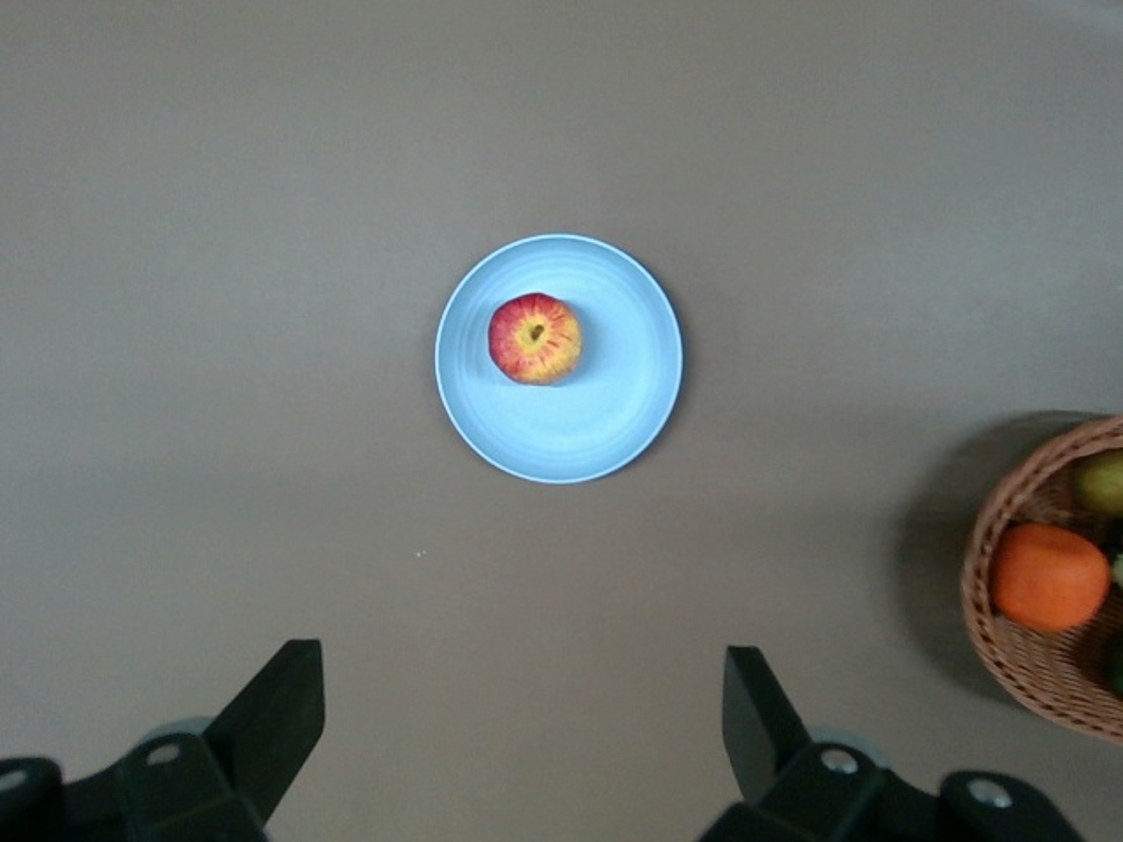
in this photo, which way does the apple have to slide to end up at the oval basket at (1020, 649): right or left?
right
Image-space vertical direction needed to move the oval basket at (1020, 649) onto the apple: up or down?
up
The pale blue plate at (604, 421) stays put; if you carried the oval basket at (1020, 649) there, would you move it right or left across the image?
left
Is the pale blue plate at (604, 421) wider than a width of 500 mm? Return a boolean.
false
